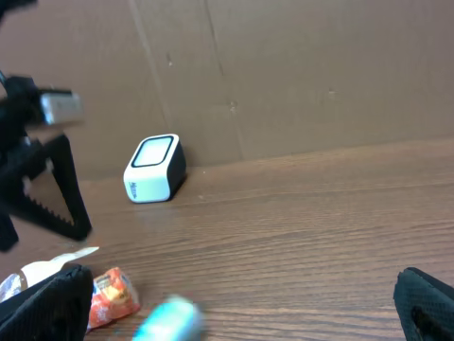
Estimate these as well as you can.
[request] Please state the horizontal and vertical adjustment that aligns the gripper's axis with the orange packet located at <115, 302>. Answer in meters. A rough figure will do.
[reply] Left 0.14 meters, down 0.18 meters
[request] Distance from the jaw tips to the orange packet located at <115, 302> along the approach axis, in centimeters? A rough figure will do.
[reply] Approximately 16 centimeters
